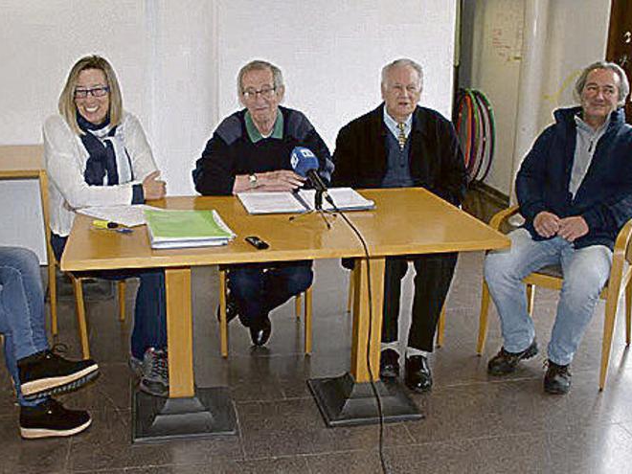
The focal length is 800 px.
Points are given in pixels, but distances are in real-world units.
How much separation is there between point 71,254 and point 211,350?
1.28 metres

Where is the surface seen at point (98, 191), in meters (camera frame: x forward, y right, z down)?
(2.91, -0.81, -0.17)

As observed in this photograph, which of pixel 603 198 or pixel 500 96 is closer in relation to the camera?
pixel 603 198

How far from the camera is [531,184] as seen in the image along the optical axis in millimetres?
3410

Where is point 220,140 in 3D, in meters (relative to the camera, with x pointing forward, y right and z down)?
(3.25, -0.39, -0.40)

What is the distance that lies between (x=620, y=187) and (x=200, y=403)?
183 cm

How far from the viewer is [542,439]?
2.77m

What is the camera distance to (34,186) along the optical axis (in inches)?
176

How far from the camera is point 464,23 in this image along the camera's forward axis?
7111mm

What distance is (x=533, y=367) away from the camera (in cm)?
334

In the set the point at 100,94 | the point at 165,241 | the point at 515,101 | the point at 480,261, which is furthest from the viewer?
the point at 515,101

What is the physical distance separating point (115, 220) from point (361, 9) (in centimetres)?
271

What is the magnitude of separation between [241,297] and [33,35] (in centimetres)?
202

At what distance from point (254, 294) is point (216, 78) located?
1795 mm

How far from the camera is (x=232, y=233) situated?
8.03 feet

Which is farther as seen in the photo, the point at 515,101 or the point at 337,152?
the point at 515,101

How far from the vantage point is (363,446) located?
8.80 ft

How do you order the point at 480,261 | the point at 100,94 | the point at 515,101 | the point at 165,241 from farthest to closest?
the point at 515,101 > the point at 480,261 > the point at 100,94 > the point at 165,241

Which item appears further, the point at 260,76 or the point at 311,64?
the point at 311,64

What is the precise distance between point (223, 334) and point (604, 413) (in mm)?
1518

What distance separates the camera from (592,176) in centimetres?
323

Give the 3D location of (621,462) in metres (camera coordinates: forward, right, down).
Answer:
(2.63, 0.99, 0.73)

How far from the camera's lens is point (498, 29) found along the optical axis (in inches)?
253
